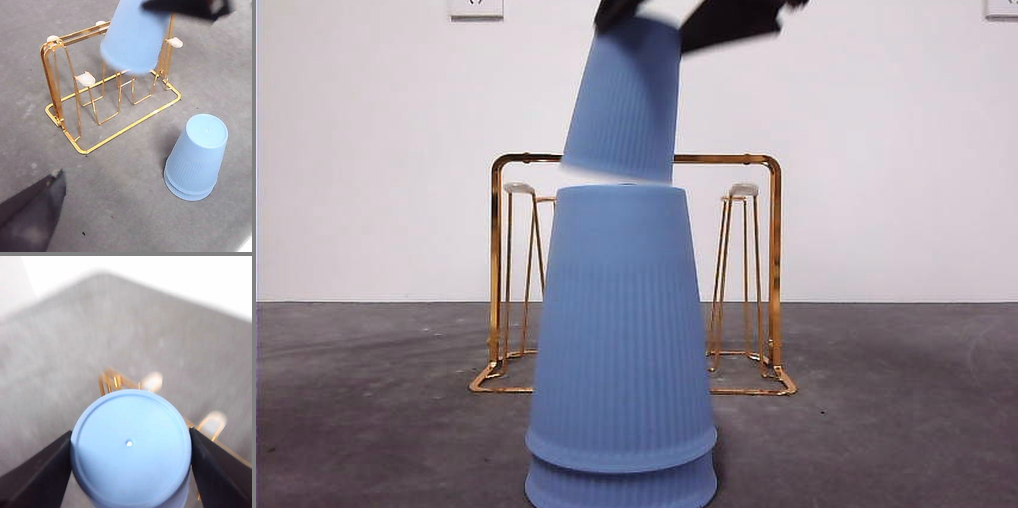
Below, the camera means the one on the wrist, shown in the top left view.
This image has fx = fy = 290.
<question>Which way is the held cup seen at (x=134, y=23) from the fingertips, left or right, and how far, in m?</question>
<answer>0.032 left</answer>
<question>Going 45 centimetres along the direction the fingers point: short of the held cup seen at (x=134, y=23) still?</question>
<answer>no</answer>
